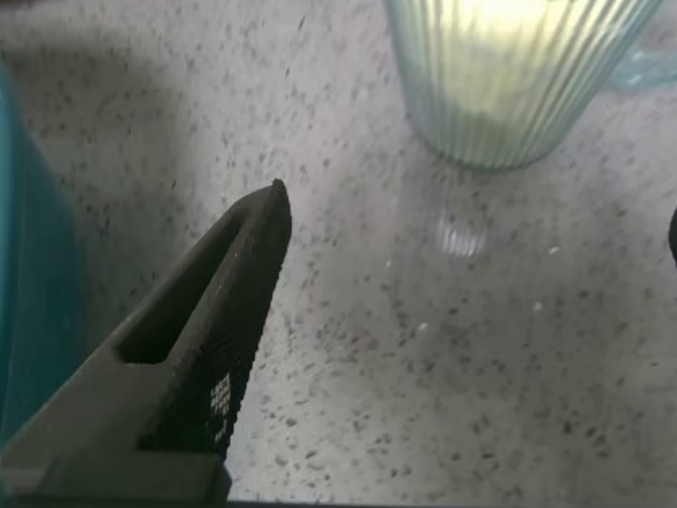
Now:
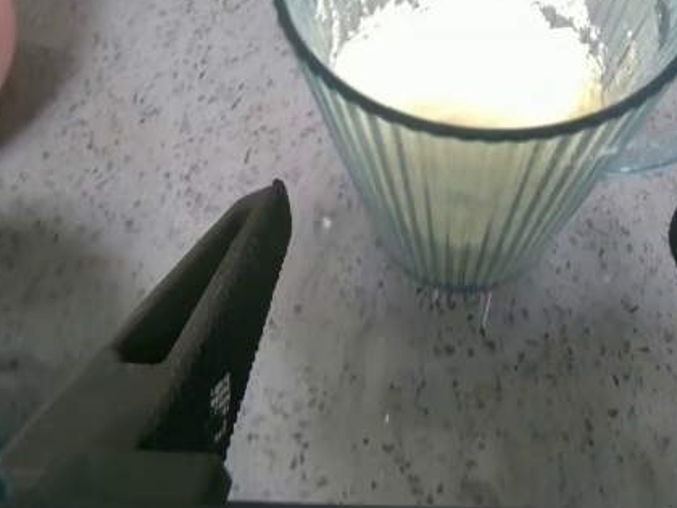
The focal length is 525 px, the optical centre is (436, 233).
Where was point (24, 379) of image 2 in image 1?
[91, 180]
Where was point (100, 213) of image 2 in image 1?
[166, 51]
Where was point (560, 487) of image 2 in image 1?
[526, 344]
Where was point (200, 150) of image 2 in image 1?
[260, 10]
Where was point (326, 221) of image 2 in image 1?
[363, 91]
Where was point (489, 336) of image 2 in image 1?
[490, 213]
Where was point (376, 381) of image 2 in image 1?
[386, 232]
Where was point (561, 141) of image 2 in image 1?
[572, 1]
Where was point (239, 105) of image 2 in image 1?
out of view
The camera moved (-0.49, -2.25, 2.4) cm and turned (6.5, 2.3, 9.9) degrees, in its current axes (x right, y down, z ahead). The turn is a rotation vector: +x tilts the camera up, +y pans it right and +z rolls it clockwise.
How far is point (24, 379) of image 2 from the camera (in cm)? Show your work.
Match in image 1: (91, 180)
Lens distortion: small
With the camera's turn undone = (91, 180) rotated by (-6.5, -2.3, -9.9) degrees = (61, 302)
Disparity in y = 302 - 379 = -77 px
Pixels from centre = 302 - 233 = 69 px
Depth = (focal length * move down - pixels from centre * move ahead) / disparity = (525 * (-2.25) - 69 * 2.4) / (-77) = (-1181.25 - 165.6) / (-77) = -1346.85 / (-77) = 17.5 cm
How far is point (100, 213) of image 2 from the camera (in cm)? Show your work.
Match in image 1: (166, 51)
Lens distortion: small
With the camera's turn undone = (166, 51) rotated by (-6.5, -2.3, -9.9) degrees = (124, 162)
Disparity in y = 162 - 213 = -51 px
Pixels from centre = 162 - 233 = -71 px
Depth = (focal length * move down - pixels from centre * move ahead) / disparity = (525 * (-2.25) - (-71) * 2.4) / (-51) = (-1181.25 - (-170.4)) / (-51) = -1010.85 / (-51) = 19.8 cm
